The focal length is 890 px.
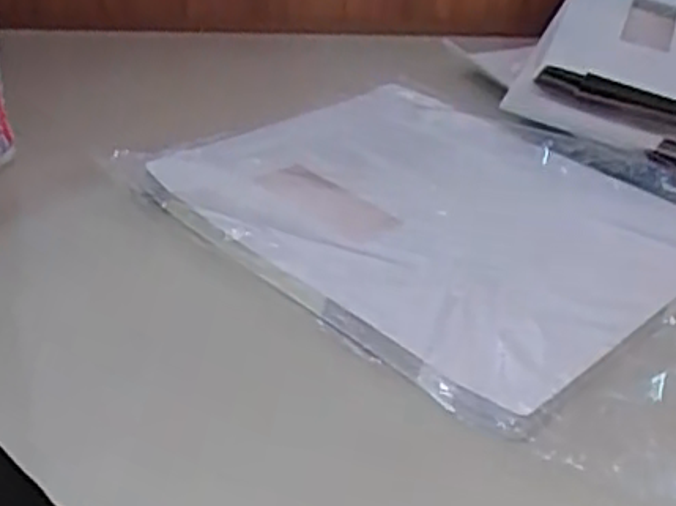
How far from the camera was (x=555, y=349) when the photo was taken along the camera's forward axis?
57.9 centimetres

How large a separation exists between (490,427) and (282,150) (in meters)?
0.38

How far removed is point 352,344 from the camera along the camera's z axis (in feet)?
1.93

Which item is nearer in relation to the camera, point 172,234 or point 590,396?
point 590,396

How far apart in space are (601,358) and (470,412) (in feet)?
0.33

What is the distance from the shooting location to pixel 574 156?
79.3 cm

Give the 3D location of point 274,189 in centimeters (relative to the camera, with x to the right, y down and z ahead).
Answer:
(-5.3, -5.3, 73.8)

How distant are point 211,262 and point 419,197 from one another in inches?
7.02

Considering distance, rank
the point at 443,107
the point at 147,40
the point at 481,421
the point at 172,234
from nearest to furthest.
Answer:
the point at 481,421 → the point at 172,234 → the point at 443,107 → the point at 147,40

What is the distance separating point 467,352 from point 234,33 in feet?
2.16

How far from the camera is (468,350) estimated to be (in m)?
0.57

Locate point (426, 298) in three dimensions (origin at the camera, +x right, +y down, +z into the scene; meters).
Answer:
(0.061, 0.031, 0.615)

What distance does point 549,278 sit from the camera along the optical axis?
64.7cm

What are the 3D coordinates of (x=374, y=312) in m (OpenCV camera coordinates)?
(0.024, 0.040, 0.597)

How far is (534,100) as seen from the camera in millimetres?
832

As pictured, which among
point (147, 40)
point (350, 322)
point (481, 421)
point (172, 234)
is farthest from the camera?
point (147, 40)

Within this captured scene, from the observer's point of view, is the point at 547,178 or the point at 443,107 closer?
the point at 547,178

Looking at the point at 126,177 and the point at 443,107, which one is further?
the point at 443,107

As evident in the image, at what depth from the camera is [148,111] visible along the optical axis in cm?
112.3

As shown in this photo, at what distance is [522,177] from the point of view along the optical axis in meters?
0.80

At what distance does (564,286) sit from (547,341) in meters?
0.06

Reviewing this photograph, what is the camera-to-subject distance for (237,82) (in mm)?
1105

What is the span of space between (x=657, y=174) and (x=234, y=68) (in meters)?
0.55
